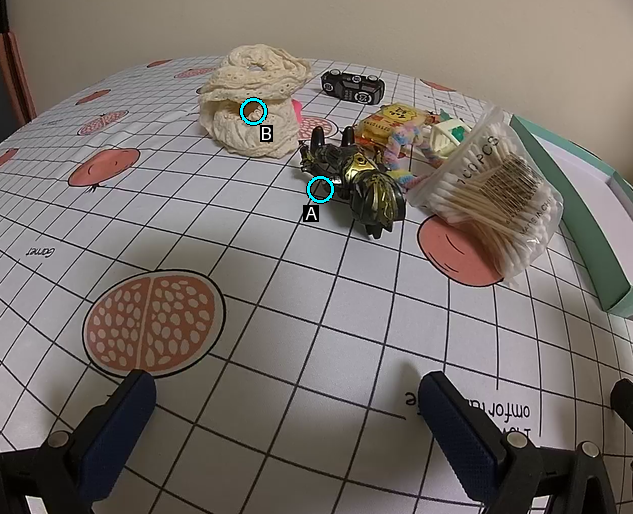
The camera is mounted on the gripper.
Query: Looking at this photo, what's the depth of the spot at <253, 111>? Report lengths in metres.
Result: About 0.21 m.
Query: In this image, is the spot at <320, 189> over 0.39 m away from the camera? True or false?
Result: False.
